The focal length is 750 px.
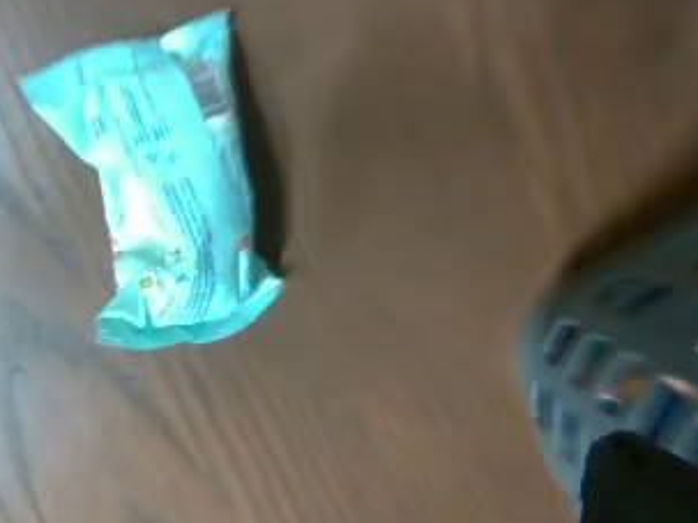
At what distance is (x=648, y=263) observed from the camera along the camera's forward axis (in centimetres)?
31.7

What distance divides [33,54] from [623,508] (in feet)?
0.856

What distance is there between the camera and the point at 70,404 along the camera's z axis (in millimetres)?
311

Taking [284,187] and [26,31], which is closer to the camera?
[26,31]

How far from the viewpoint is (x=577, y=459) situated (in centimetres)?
27.3

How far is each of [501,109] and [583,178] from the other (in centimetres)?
4.9

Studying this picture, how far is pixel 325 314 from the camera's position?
328 millimetres

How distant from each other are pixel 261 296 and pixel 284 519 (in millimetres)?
115

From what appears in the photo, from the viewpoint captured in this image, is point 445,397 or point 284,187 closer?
point 284,187

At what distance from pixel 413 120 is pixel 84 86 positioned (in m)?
0.137

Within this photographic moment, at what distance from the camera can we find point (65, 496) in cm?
32.0

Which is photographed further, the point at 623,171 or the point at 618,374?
the point at 623,171

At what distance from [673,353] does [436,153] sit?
0.399ft

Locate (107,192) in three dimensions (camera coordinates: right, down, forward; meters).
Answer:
(-0.091, -0.026, 0.272)

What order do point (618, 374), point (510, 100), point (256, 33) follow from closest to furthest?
point (618, 374) < point (256, 33) < point (510, 100)

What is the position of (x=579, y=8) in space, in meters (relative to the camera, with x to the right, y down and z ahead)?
(0.093, -0.105, 0.321)

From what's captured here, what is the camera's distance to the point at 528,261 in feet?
1.127

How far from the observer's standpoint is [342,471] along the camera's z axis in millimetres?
347

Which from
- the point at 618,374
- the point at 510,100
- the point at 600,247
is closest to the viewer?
the point at 618,374

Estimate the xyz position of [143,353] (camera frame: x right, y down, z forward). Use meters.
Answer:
(-0.088, 0.039, 0.313)

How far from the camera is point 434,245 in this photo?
0.332 m

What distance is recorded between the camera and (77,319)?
303 mm

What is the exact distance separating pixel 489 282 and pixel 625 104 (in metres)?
0.094
